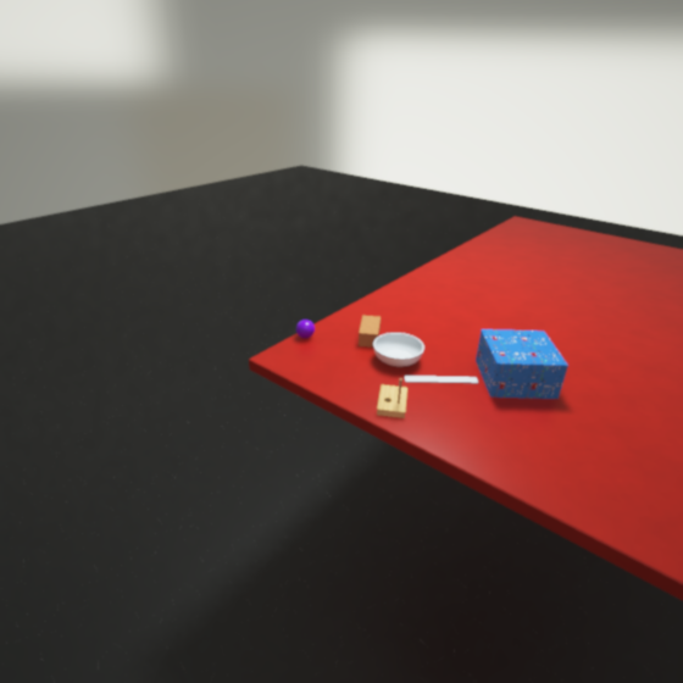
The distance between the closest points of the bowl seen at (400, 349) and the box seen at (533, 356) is 4.6 inches.
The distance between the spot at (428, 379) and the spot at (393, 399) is 4.5 inches.
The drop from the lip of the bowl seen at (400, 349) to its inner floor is 1.2 inches.
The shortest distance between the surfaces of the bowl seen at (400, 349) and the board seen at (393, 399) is 2.7 inches.
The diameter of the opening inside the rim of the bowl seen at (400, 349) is 4.0 inches.
